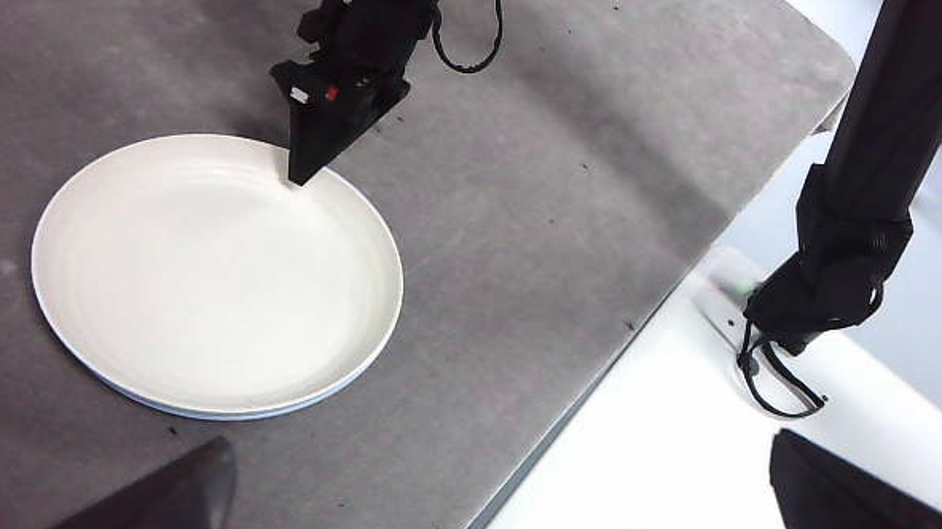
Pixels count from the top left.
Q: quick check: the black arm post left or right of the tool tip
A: Right.
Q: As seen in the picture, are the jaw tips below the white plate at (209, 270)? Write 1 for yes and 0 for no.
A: 1.
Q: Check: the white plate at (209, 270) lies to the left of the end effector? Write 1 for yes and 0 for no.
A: 1
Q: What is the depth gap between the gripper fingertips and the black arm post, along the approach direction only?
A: ~37.3 cm.
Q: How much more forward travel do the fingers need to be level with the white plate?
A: ~32.5 cm.
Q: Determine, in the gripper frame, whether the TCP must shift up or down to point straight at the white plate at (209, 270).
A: Down.
